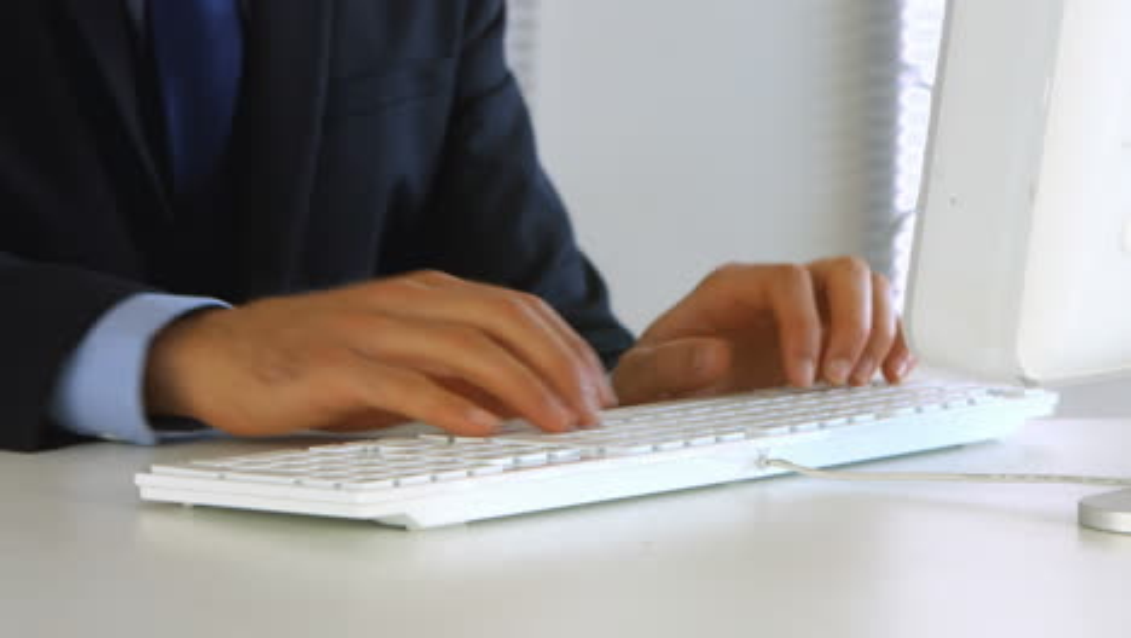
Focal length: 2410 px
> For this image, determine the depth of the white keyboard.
0.939m.
